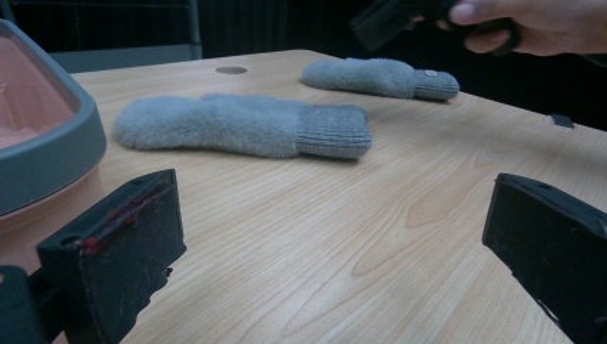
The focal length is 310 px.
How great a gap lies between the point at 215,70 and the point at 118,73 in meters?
0.140

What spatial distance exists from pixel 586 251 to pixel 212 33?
1905 millimetres

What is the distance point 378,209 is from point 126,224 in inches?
7.05

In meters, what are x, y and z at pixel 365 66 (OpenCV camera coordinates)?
(0.089, -0.151, 0.444)

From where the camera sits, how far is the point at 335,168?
264 millimetres

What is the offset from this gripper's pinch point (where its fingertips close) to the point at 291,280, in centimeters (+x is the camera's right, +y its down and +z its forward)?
(-1.6, 4.8, 4.7)

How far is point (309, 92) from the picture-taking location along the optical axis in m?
0.439

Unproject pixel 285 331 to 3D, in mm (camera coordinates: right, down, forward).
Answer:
(-8, 70, 137)

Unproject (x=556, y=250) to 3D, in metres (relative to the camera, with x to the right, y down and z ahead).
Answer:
(0.057, 0.018, 0.070)

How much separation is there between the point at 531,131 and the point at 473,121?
6.8cm

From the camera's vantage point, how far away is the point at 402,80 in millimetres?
439

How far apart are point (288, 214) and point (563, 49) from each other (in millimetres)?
279

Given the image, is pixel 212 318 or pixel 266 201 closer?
pixel 212 318

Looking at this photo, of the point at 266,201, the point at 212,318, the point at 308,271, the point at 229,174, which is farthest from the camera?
the point at 229,174

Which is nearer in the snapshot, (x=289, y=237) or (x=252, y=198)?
(x=289, y=237)

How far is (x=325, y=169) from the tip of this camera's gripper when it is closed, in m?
0.148

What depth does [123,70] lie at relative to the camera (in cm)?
46.5

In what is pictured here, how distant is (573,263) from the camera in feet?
0.217

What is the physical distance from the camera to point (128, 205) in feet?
0.219

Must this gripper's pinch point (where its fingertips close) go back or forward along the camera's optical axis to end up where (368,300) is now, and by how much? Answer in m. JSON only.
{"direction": "forward", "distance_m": 0.040}

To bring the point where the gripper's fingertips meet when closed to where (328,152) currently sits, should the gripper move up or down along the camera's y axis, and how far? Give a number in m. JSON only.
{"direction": "up", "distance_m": 0.024}

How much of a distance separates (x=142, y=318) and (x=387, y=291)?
0.382 feet

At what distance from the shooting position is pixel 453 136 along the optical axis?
0.342 m

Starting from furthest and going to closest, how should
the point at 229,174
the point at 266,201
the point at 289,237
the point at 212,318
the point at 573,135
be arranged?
the point at 573,135
the point at 229,174
the point at 266,201
the point at 289,237
the point at 212,318

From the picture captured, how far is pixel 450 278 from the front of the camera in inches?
6.66

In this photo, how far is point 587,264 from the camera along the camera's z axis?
0.063 m

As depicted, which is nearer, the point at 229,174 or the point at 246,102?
the point at 229,174
